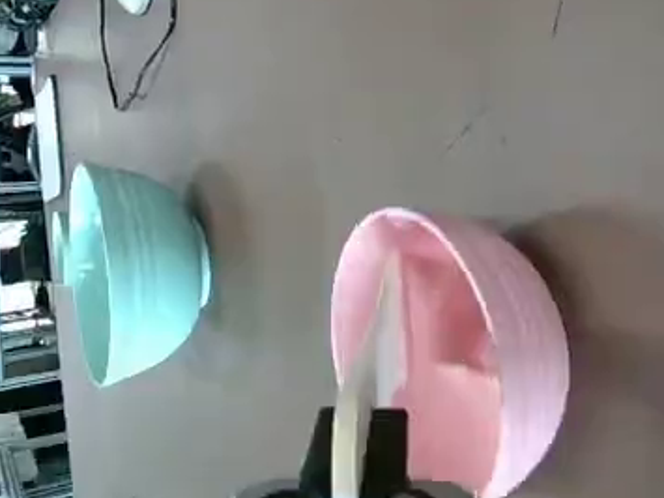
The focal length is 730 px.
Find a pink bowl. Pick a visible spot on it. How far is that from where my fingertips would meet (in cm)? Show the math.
Where the fingertips would meet: at (364, 438), depth ≈ 15.6 cm
Pink bowl: at (451, 360), depth ≈ 31.9 cm
Ahead = object depth - fingertip depth = 31.9 - 15.6 = 16.3 cm
Right of the fingertips ≈ 2.9 cm
Down from the fingertips ≈ 2.3 cm
Distance = √(ahead² + right² + down²) = √(16.3² + 2.9² + 2.3²) = 16.7 cm
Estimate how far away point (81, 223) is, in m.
0.701
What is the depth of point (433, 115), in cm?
34.7
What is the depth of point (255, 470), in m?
0.594
